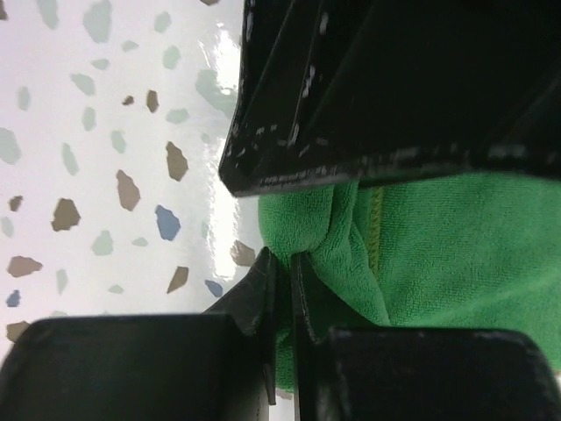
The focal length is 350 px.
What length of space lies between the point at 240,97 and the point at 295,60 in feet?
0.069

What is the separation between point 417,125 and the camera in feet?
0.188

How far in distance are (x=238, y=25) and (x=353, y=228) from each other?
0.108 m

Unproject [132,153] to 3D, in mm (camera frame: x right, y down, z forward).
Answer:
(-79, -31, 174)

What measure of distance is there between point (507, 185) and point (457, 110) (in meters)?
0.129

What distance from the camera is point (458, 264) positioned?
0.528ft

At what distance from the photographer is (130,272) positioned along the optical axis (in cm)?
18.5

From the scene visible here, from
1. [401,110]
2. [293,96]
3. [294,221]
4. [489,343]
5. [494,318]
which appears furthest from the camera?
[494,318]

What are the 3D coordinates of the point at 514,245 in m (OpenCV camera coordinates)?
(0.106, 0.014, 0.159)

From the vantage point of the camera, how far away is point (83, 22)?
16.5cm

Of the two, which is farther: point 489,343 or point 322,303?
point 322,303

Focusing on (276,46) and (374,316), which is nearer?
(276,46)

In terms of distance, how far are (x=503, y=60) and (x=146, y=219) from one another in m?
0.169

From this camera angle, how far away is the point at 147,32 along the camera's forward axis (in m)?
0.164

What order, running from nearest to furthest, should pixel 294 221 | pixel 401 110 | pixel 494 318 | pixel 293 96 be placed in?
1. pixel 401 110
2. pixel 293 96
3. pixel 294 221
4. pixel 494 318

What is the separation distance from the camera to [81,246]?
7.28 inches

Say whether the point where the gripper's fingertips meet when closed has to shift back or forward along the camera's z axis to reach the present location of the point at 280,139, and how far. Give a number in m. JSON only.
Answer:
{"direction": "back", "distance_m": 0.063}

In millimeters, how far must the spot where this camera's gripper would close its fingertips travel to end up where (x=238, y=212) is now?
39

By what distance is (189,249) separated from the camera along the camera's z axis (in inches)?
7.09

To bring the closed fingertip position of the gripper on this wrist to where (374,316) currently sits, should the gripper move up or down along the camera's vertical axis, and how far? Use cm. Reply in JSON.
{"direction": "down", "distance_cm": 2.4}

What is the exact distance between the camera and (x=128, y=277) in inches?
7.31

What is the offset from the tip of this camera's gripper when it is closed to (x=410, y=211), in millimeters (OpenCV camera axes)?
(58, -20, 9)

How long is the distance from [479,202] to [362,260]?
2.53 inches

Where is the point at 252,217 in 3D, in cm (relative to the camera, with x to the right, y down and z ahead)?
(-1.7, 0.1, 17.4)

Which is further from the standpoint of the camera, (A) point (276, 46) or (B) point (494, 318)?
(B) point (494, 318)

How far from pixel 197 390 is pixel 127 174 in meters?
0.167

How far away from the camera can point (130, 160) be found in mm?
175
